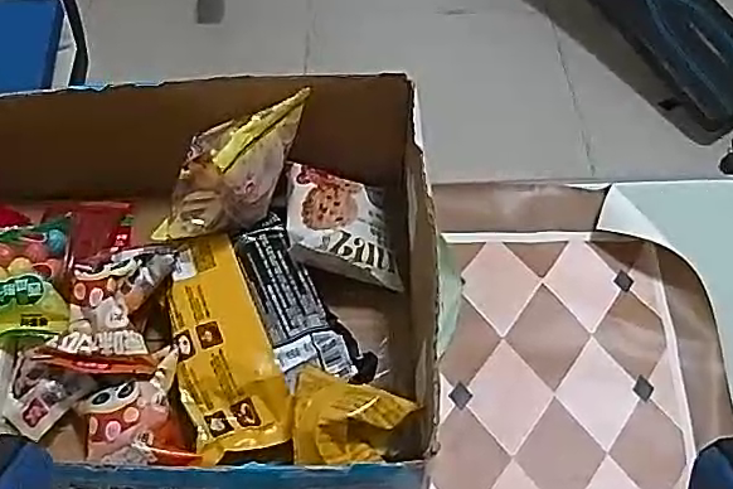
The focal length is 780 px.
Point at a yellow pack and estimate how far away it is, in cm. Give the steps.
Pixel: (223, 354)
Endpoints: (177, 369), (268, 337)
Size in the image = sqrt((268 - 177)^2 + (369 - 337)^2) = 96 px
True size: about 5.5 cm
Distance from the camera = focal length * true size / size in the image = 780 * 5.5 / 96 = 44.7 cm
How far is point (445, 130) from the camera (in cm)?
148.9
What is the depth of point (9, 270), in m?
0.445
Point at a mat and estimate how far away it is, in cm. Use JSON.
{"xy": [564, 373], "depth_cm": 45.2}
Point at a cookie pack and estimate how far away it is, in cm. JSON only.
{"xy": [344, 228], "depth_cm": 47.2}
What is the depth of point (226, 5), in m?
1.729
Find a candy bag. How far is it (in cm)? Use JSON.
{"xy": [15, 277], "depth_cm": 43.7}
